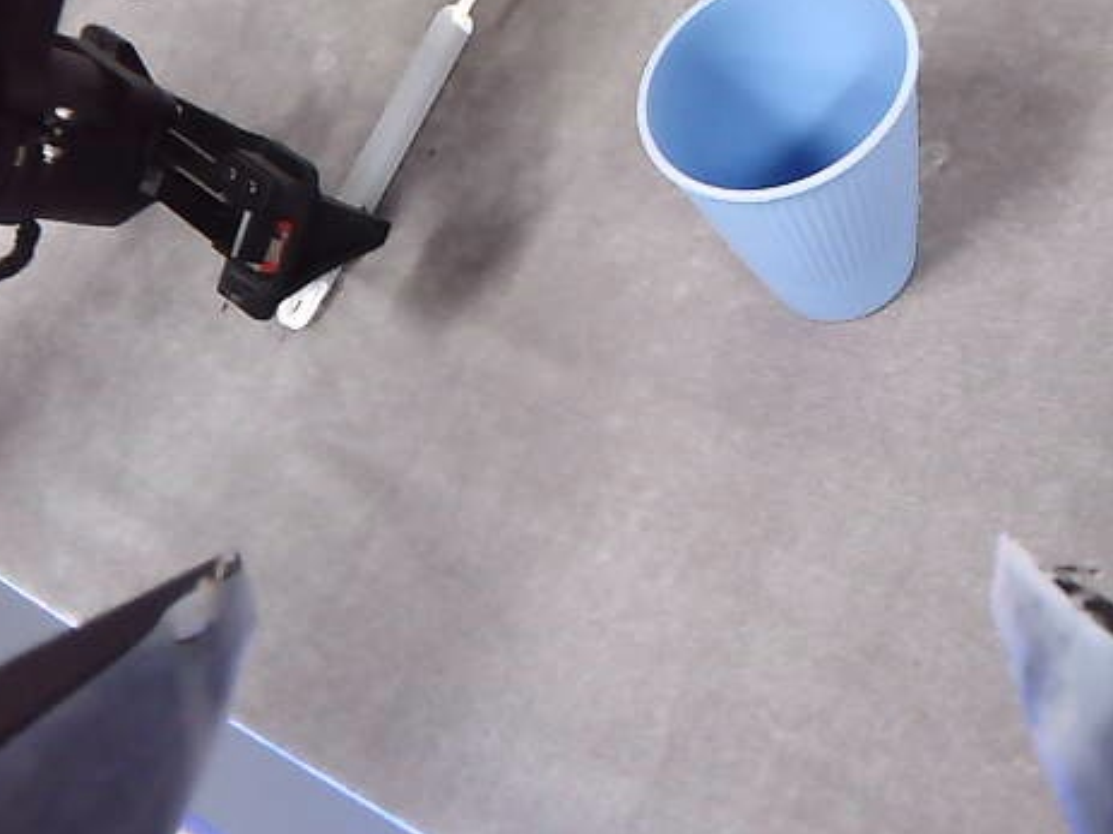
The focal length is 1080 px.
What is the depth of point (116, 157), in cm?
37.5
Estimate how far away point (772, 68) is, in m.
0.364
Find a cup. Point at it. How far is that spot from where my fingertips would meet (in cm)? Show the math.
Where the fingertips would meet: pixel (633, 582), depth ~ 13.4 cm
Cup: pixel (777, 114), depth ~ 37.7 cm
Ahead = object depth - fingertip depth = 37.7 - 13.4 = 24.3 cm
Right of the fingertips ~ 5.0 cm
Down from the fingertips ~ -11.6 cm
Total distance = sqrt(ahead**2 + right**2 + down**2) = sqrt(24.3**2 + 5.0**2 + (-11.6)**2) = 27.4 cm
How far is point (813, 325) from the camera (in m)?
0.402
